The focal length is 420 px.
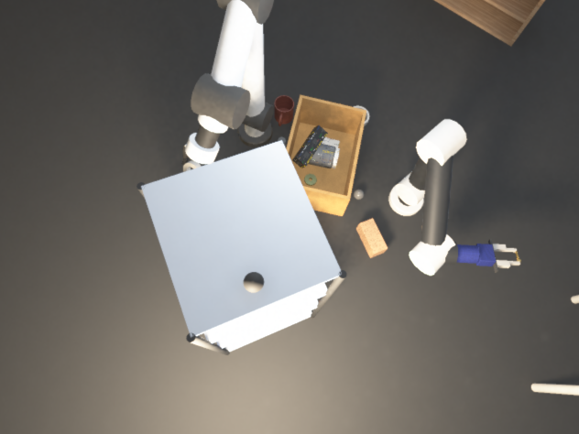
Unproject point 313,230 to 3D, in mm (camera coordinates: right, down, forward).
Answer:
(51, 28, 880)

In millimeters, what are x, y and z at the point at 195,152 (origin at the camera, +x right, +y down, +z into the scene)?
(-255, -176, 1168)

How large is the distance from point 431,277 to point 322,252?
2.769 feet

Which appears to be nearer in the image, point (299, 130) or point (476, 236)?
point (476, 236)

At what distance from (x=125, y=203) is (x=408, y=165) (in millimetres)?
1111

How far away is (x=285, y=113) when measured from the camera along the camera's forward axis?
5.503ft

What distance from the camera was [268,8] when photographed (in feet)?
3.697

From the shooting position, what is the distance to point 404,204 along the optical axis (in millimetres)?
1604

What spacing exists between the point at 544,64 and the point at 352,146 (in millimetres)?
1070

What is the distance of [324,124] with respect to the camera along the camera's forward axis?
1.724 m

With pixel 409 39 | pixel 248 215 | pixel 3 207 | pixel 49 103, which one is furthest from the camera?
pixel 409 39

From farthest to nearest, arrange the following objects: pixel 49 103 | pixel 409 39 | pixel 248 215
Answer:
pixel 409 39
pixel 49 103
pixel 248 215

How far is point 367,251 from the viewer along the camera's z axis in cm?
156.6

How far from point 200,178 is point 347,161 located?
90.9 centimetres

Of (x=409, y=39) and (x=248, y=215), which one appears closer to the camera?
(x=248, y=215)

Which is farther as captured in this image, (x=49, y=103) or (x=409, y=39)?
(x=409, y=39)

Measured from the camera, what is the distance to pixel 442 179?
1.246 meters

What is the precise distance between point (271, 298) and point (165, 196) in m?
0.308

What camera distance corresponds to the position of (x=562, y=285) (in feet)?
5.115

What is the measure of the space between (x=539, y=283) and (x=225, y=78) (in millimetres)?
1362

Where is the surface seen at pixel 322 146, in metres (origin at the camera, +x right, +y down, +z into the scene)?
(0.123, -0.264, 1.579)

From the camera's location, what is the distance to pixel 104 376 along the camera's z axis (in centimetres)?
140.1

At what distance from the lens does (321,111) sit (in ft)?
5.406
